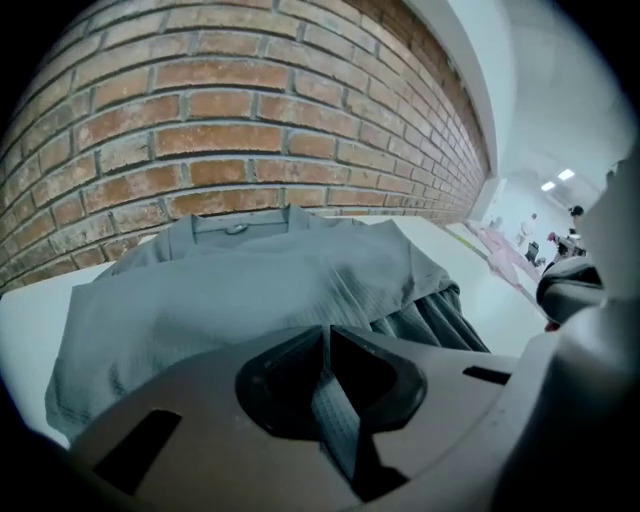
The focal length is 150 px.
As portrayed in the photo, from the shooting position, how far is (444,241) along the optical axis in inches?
14.66

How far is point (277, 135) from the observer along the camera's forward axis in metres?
0.237

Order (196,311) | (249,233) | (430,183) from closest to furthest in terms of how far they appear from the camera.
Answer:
(196,311)
(249,233)
(430,183)

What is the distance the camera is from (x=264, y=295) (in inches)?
5.16

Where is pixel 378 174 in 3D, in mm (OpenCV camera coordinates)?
(170, -246, 419)

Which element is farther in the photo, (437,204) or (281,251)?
(437,204)

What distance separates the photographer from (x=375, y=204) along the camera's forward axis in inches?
19.32

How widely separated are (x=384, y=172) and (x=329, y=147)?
0.219 m

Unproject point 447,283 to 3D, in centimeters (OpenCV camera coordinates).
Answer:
(16.1, 3.8, 16.2)

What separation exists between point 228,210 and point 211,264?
0.180 m

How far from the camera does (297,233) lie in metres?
0.216

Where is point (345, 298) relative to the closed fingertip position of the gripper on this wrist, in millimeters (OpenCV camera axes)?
(13, -10, 31)

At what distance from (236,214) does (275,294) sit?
9.43 inches

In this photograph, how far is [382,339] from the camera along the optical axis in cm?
7.4

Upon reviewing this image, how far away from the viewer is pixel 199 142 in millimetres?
176

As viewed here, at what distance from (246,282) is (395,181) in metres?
0.550

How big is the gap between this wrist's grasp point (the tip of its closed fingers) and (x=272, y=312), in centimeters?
5.6

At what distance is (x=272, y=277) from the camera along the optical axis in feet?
0.486

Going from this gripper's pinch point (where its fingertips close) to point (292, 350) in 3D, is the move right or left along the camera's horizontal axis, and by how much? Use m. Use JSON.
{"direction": "left", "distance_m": 0.024}

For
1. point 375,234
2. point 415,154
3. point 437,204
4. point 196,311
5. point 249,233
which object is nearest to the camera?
point 196,311

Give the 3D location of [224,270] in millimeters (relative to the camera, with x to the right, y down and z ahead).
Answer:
(-104, 17, 142)

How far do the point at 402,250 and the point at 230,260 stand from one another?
248 mm

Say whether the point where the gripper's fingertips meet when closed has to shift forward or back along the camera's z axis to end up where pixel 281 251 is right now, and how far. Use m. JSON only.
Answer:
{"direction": "forward", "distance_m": 0.072}

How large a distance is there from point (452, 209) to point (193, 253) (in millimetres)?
1549

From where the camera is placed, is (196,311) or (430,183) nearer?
(196,311)

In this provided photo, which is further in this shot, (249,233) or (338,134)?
(338,134)

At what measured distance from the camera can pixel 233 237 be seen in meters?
0.211
